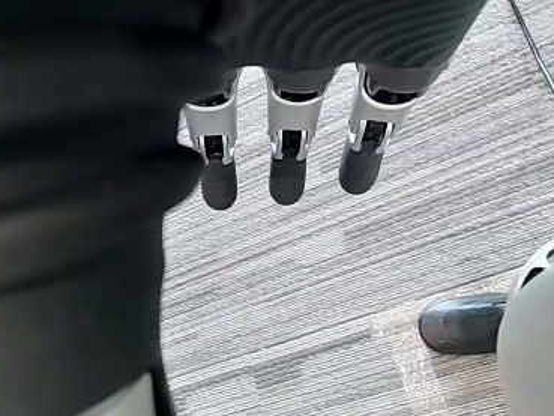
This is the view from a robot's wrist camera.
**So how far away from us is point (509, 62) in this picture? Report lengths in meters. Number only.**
0.565

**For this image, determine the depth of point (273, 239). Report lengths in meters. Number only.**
0.619

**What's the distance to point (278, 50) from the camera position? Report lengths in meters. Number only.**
0.075

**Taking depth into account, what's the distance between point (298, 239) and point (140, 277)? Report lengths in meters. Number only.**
0.550

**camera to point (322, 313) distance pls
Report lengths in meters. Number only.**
0.580

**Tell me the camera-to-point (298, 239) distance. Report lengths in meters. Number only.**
0.607

